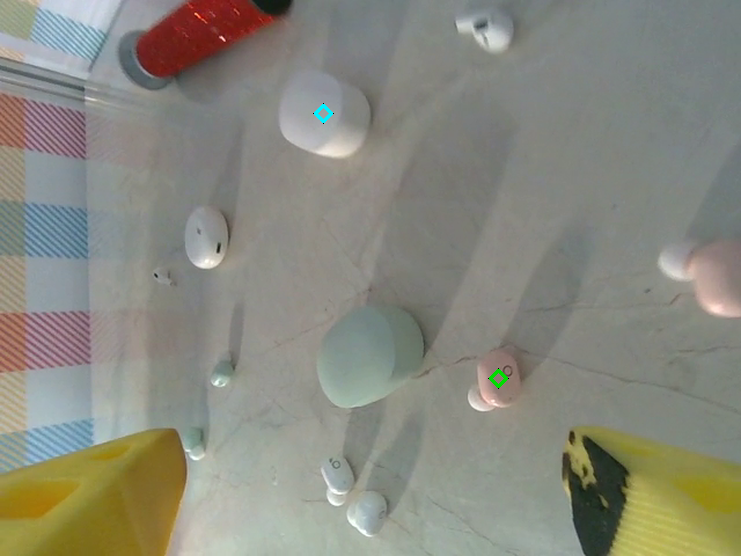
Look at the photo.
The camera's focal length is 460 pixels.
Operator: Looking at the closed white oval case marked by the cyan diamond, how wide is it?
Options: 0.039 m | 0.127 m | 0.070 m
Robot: 0.039 m
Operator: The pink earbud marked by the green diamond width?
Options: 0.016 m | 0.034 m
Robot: 0.016 m
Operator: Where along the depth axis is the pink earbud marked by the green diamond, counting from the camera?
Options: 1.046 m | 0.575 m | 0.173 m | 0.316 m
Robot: 0.173 m
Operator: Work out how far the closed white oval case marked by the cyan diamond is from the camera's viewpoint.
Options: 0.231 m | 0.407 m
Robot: 0.231 m
